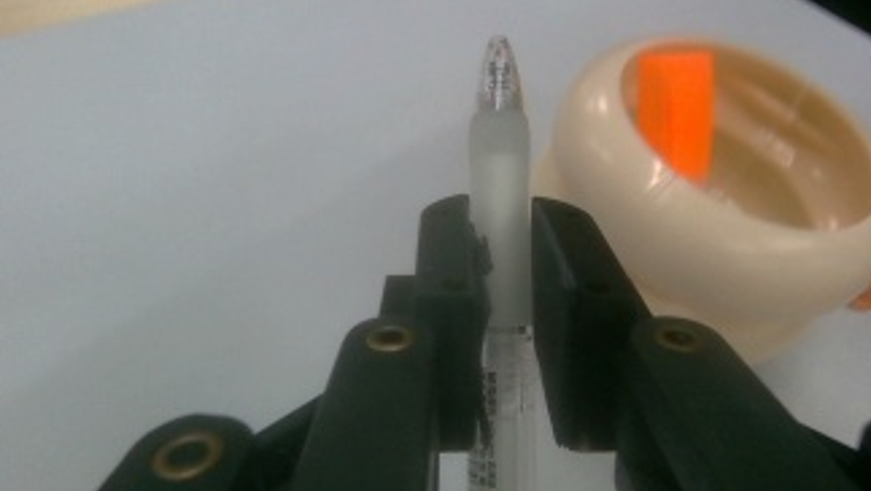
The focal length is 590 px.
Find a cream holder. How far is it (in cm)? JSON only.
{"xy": [761, 246], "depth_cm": 14.2}
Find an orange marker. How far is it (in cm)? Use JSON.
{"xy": [670, 76], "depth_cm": 18.1}
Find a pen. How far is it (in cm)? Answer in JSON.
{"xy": [502, 459], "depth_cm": 8.6}
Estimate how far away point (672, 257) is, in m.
0.149
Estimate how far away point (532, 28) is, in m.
0.357
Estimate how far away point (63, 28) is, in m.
0.279
